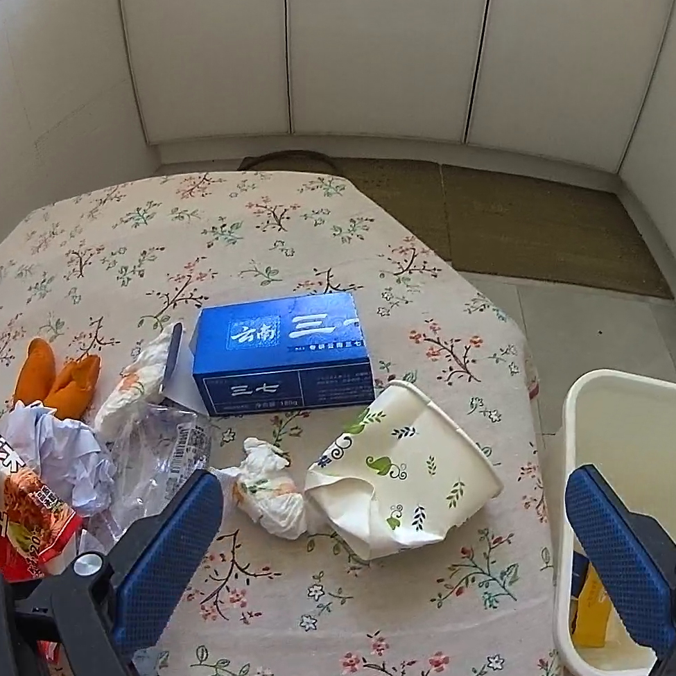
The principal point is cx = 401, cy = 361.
Q: where is the crushed floral paper cup relative to the camera? answer as x, y, z in cm, using x right, y down, z forward.
A: (0.5, 6.1, 21.5)
